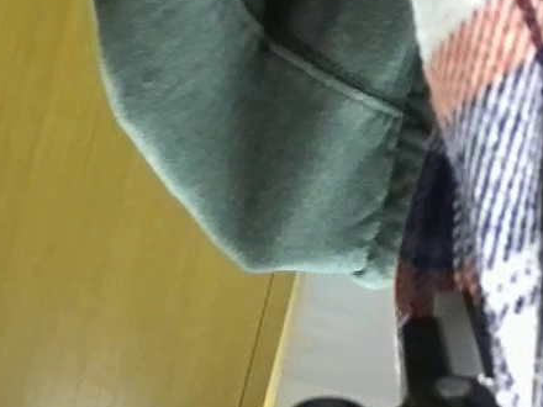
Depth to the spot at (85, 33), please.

The camera is 2.210 m from the spot at (85, 33).

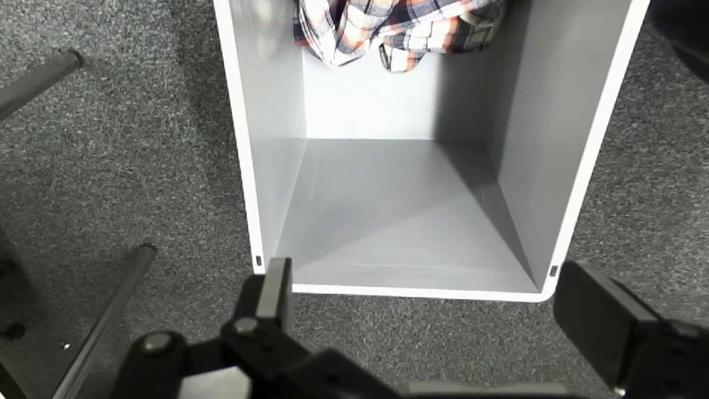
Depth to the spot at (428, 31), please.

The camera is 0.828 m from the spot at (428, 31).

